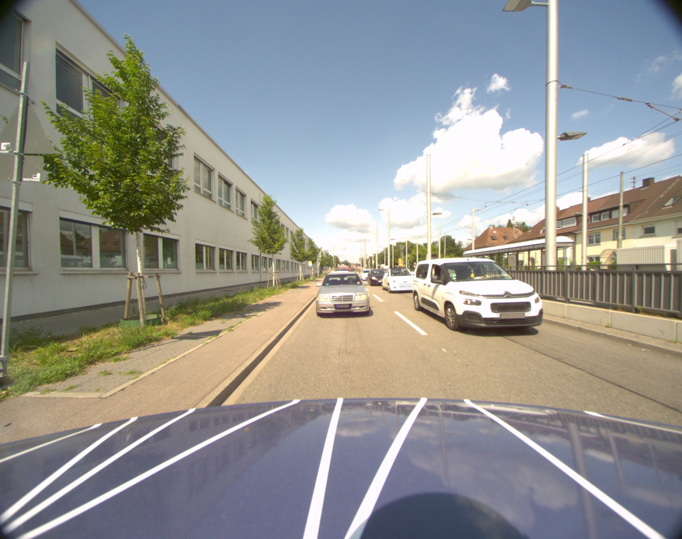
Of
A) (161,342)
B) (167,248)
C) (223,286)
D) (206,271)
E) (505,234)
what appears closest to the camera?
(161,342)

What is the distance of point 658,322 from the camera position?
445 cm

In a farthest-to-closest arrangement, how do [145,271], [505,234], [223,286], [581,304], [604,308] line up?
[505,234] > [223,286] > [145,271] > [581,304] > [604,308]

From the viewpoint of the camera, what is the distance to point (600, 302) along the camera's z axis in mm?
5430

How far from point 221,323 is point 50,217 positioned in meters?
5.84

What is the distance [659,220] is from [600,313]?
3288 centimetres

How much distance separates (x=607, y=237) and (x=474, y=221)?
15.5 meters

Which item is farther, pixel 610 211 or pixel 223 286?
pixel 610 211

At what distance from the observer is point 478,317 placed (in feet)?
16.5

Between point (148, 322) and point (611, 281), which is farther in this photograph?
point (148, 322)

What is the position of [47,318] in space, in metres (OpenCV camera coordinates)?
(-8.38, 1.39, 7.02)

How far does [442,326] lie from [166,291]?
12.2m

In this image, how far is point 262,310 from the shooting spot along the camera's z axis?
31.2 feet

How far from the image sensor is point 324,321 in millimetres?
7874

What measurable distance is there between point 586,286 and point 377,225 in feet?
118

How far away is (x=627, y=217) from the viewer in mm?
27476

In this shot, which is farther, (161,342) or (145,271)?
(145,271)

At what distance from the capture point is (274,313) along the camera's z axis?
8.68m

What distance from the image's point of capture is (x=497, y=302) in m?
5.08

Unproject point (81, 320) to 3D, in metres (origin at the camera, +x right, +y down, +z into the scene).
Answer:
(-7.71, 1.52, 7.30)

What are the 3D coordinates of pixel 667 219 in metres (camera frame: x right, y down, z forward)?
(31.78, -4.85, 24.11)

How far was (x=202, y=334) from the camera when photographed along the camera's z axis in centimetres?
583

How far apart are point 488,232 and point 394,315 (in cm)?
5976
